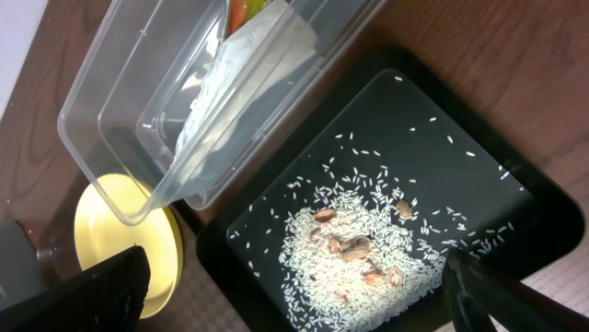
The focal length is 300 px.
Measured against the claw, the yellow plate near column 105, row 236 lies left.
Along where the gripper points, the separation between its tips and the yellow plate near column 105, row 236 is 25.8 cm.
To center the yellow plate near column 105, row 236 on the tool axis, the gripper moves 26.0 cm to the left and 19.0 cm down.
